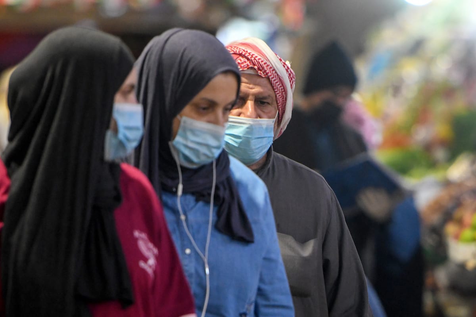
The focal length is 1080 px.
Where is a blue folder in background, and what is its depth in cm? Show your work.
Pixel: (359, 179)
Edges: (327, 181), (397, 176)
Span in the image = sqrt((397 - 327)^2 + (181 - 176)^2) = 70 px
Physical span: about 22.7 cm
Depth = focal length * physical span / span in the image = 1080 * 22.7 / 70 = 350.2 cm
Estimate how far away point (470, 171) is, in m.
4.137
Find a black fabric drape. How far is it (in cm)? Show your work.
Pixel: (63, 177)
Edges: (56, 315), (70, 27)
Span in the image = sqrt((70 - 56)^2 + (315 - 27)^2) = 288 px
Physical span: about 47.3 cm
Depth = focal length * physical span / span in the image = 1080 * 47.3 / 288 = 177.4 cm
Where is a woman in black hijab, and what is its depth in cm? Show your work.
Pixel: (208, 178)
Edges: (165, 33), (248, 314)
Span in the image = sqrt((248 - 165)^2 + (314 - 33)^2) = 293 px
Physical span: about 53.3 cm
Depth = focal length * physical span / span in the image = 1080 * 53.3 / 293 = 196.5 cm
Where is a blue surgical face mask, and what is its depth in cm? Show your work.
Pixel: (124, 131)
Edges: (113, 160), (135, 104)
Span in the image = sqrt((135 - 113)^2 + (160 - 104)^2) = 60 px
Physical span: about 10.2 cm
Depth = focal length * physical span / span in the image = 1080 * 10.2 / 60 = 183.6 cm
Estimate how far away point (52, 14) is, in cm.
447.6
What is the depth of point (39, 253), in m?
1.761
